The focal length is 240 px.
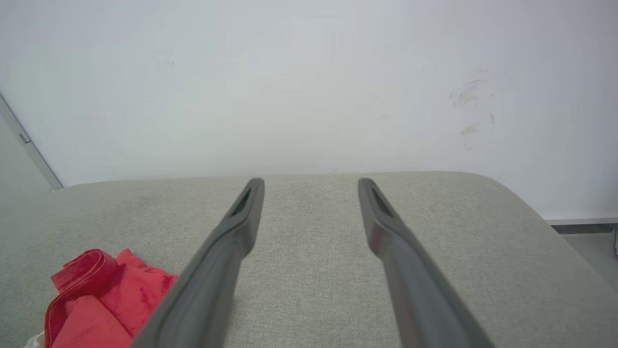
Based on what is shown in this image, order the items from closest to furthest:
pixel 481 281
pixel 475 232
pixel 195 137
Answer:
pixel 481 281, pixel 475 232, pixel 195 137

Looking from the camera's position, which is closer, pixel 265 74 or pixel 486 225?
pixel 486 225

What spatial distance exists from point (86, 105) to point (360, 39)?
32.08 inches

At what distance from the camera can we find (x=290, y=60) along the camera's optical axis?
22.26 inches

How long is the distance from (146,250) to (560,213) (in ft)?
3.458

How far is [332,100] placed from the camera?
600 millimetres

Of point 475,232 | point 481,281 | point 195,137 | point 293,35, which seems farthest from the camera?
point 195,137

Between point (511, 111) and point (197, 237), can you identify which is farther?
point (511, 111)

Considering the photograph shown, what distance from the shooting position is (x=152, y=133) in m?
0.705

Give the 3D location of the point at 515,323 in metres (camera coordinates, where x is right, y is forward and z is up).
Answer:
(0.203, 0.217, -0.148)

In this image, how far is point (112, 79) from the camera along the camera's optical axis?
2.098 feet

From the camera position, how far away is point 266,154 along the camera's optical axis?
27.28 inches

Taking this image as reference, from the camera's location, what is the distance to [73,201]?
51.3cm

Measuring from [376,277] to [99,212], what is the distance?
0.522 metres

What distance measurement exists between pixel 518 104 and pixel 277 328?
2.318 ft

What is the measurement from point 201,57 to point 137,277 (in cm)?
52.4

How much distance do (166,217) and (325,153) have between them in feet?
1.372

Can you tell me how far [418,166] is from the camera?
0.656 meters

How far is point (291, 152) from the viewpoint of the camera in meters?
0.681

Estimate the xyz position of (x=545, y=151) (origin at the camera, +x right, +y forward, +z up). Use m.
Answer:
(0.629, 0.594, 0.053)

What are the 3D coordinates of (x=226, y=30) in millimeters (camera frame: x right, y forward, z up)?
(-193, 551, 333)

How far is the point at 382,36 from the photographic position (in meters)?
0.521

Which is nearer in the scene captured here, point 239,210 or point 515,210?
point 239,210
